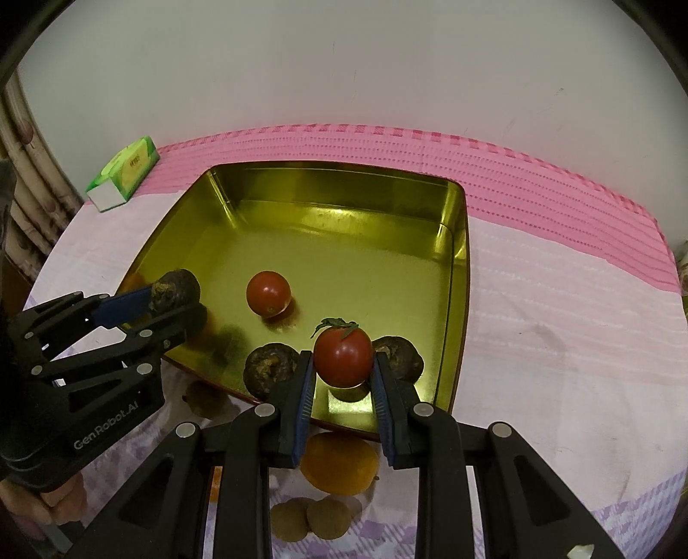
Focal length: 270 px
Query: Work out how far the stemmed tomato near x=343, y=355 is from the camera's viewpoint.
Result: 106 mm
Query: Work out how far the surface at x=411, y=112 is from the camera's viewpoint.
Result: 282 mm
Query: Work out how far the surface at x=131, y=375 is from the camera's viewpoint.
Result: 72 mm
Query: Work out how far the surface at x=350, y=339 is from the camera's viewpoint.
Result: 109 mm
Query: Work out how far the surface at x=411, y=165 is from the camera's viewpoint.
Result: 263 mm
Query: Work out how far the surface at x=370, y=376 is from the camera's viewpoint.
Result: 113 mm
